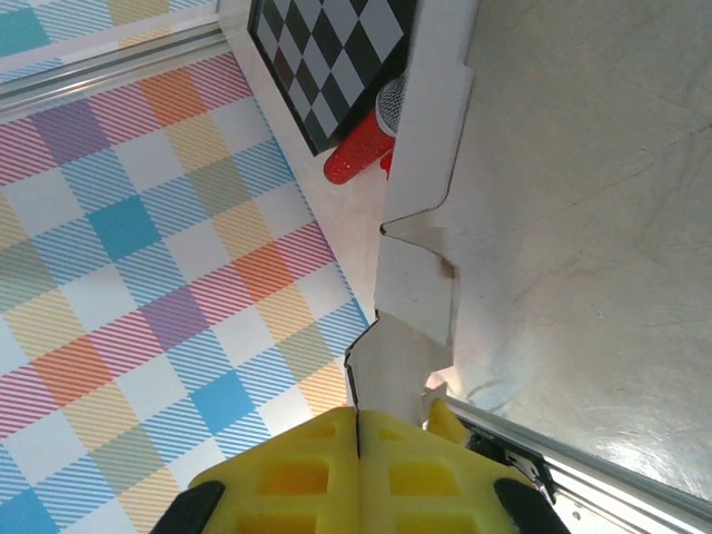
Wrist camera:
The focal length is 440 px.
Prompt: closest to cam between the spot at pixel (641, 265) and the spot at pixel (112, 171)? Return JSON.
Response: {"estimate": "spot at pixel (641, 265)"}

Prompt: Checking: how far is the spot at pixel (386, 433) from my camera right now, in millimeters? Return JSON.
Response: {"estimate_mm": 80}

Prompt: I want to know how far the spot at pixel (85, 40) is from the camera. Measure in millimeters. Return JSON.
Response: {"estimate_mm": 648}

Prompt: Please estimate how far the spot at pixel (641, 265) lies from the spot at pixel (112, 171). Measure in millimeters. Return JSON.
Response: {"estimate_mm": 758}

